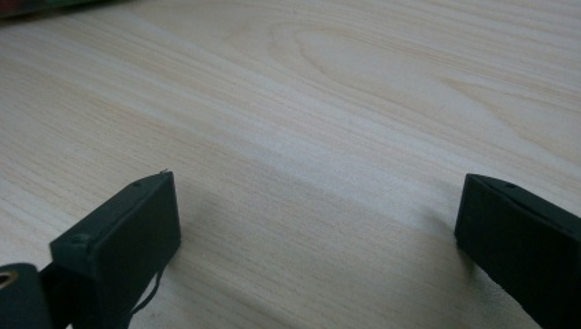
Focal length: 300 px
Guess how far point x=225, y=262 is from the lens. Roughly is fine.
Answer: 4 in
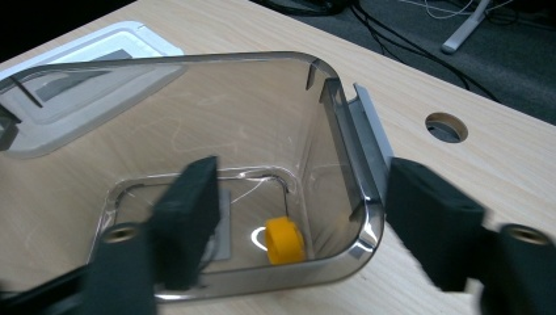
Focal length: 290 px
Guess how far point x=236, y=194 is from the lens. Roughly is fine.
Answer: 11 in
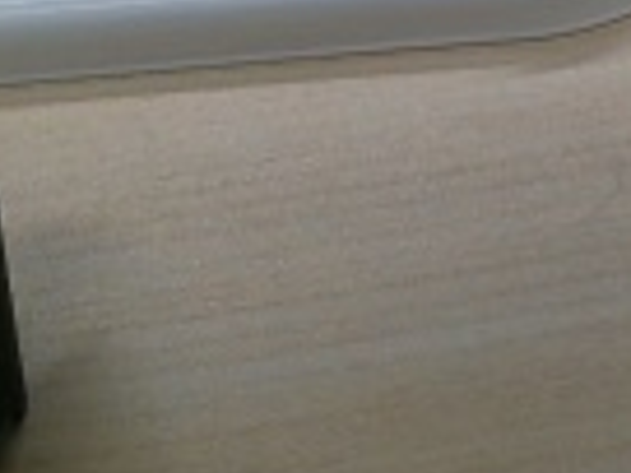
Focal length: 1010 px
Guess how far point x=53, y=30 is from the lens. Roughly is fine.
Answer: 4 in
